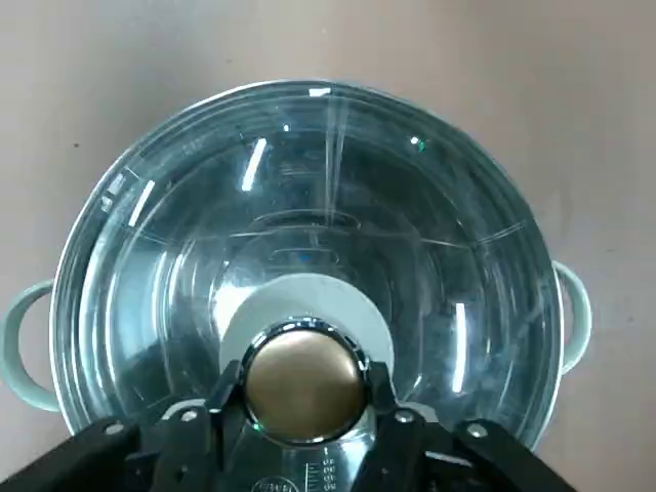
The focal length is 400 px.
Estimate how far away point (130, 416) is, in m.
0.193
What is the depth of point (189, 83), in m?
0.323
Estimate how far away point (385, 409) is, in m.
0.113
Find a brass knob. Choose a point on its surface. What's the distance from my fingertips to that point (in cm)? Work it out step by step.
Where the fingertips would meet: pixel (308, 380), depth ≈ 15.6 cm
Brass knob: pixel (303, 378), depth ≈ 13.3 cm
Ahead = object depth - fingertip depth = 13.3 - 15.6 = -2.3 cm
Right of the fingertips ≈ 0.0 cm
Down from the fingertips ≈ -0.8 cm
Total distance = sqrt(ahead^2 + right^2 + down^2) = sqrt((-2.3)^2 + 0.0^2 + (-0.8)^2) = 2.4 cm
